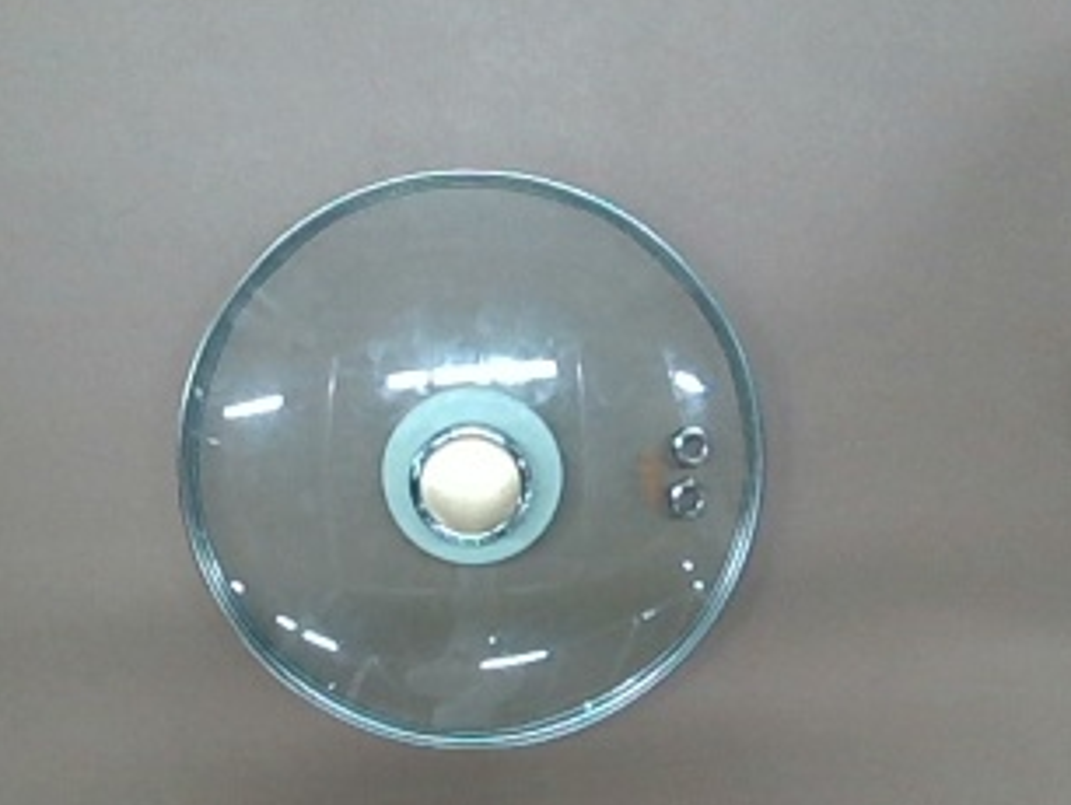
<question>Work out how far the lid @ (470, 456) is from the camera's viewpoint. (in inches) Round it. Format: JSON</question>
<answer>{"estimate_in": 20}</answer>
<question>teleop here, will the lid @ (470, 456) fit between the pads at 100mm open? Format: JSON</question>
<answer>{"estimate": false}</answer>
